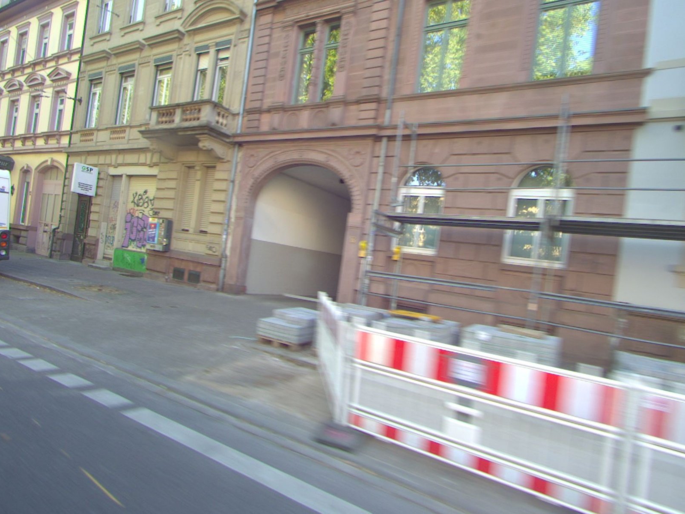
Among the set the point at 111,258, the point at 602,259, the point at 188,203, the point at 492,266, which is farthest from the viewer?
the point at 111,258

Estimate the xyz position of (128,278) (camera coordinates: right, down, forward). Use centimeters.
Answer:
(-735, 71, 1466)

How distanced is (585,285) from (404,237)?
366 centimetres

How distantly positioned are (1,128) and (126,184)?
1211cm

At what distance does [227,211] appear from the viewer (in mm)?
12879

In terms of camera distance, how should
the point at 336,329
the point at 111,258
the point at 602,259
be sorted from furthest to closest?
the point at 111,258, the point at 602,259, the point at 336,329

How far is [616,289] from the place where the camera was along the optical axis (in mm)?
7503

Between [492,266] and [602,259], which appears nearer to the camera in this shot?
[602,259]

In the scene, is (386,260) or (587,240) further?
(386,260)

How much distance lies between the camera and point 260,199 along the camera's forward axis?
13225mm

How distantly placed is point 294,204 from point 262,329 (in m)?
8.12

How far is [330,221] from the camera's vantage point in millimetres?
16511

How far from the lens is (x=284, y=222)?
1428cm

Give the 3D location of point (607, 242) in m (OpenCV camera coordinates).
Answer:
(4.82, -0.25, 7.60)

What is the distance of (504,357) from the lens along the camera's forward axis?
5.67 m

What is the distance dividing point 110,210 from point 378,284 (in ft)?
41.1

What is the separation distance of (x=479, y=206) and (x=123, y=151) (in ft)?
44.8

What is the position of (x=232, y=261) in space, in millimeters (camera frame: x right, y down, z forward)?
(-3265, 142, 12631)

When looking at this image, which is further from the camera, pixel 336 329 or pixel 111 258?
pixel 111 258

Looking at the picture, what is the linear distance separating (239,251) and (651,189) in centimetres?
998

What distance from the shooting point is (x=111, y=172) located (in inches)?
663

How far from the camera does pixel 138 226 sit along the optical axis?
15.9 m

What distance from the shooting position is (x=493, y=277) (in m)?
8.62
